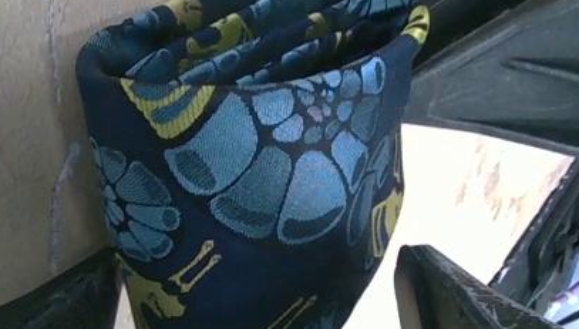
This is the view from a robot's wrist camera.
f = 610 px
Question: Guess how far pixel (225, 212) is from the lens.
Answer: 11.6 cm.

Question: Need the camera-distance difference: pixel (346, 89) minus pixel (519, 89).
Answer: -6.1 cm.

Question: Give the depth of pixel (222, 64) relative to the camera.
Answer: 14.3 cm.

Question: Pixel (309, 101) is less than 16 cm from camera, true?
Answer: Yep.

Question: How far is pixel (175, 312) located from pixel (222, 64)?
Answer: 5.6 cm.

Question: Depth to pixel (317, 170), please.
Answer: 12.1 cm.

